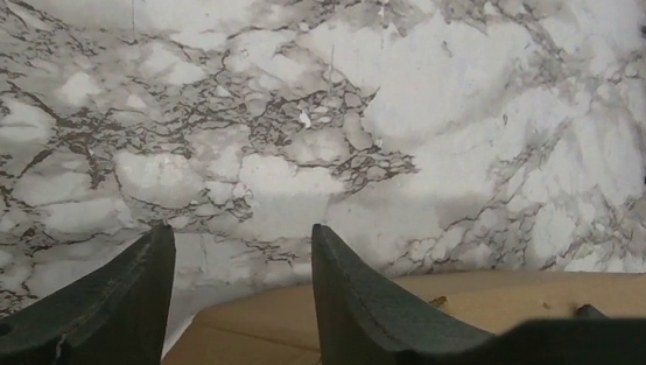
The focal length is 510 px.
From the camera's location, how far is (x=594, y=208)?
0.47 meters

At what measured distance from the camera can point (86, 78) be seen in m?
0.19

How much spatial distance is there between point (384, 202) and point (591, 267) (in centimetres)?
27.2

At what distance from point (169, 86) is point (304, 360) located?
12.3 cm

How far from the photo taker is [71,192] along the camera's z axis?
18.3 cm

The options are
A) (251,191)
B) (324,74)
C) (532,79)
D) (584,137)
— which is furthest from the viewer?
(584,137)

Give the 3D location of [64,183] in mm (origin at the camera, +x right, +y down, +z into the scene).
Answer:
(-98, 1, 182)

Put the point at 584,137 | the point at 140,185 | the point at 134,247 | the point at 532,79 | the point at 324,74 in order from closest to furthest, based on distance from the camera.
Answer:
the point at 134,247, the point at 140,185, the point at 324,74, the point at 532,79, the point at 584,137

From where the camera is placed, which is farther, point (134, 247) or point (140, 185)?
point (140, 185)

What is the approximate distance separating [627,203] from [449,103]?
0.29 m

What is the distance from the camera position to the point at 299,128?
25.5 cm

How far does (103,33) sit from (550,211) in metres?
0.36

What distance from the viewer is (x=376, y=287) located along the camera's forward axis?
98mm

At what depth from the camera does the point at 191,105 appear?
0.707 feet

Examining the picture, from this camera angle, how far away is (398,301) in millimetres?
91

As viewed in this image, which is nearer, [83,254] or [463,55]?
[83,254]

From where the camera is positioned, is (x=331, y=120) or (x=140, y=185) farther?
(x=331, y=120)

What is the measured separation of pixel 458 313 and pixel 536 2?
307 millimetres

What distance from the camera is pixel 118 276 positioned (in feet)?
0.32

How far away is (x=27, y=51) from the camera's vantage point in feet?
0.56

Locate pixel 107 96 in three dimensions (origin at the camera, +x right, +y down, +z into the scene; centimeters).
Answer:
(-8.6, -3.4, 19.2)

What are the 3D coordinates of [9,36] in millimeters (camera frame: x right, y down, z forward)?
(-112, -52, 168)

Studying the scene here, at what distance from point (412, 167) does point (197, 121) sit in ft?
0.47
